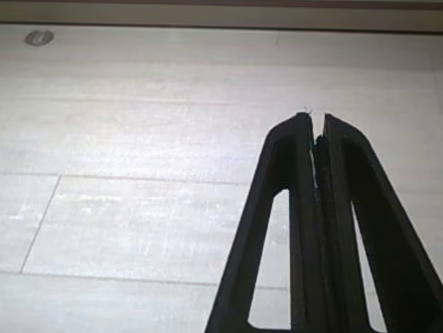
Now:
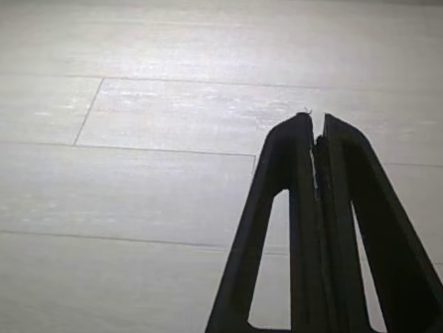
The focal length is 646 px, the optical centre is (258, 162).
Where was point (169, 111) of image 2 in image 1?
[136, 222]
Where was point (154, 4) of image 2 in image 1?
[123, 74]
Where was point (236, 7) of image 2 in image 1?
[218, 77]
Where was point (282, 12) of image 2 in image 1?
[271, 83]
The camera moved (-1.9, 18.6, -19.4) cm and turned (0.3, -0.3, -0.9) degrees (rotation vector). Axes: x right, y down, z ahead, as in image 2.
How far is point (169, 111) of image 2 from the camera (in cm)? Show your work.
Same point in image 1: (136, 222)
Lens distortion: small
Without the rotation = (136, 222) rotated by (-0.3, 0.3, 0.9) degrees = (138, 223)
Disparity in y = 223 − 111 = 112 px
Pixels from centre = 223 − 162 = 61 px
Depth = (focal length × move down − pixels from centre × move ahead) ÷ disparity = (646 × 18.6 − 61 × (-19.4)) ÷ 112 = (12015.6 − (-1183.4)) ÷ 112 = 13199 ÷ 112 = 117.8 cm
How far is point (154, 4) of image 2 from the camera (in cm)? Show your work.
Same point in image 1: (123, 74)
Lens distortion: small
Without the rotation = (123, 74) rotated by (-0.3, 0.3, 0.9) degrees = (128, 75)
Disparity in y = 75 − 4 = 71 px
Pixels from centre = 75 − 162 = -87 px
Depth = (focal length × move down − pixels from centre × move ahead) ÷ disparity = (646 × 18.6 − (-87) × (-19.4)) ÷ 71 = (12015.6 − 1687.8) ÷ 71 = 10327.8 ÷ 71 = 145.5 cm
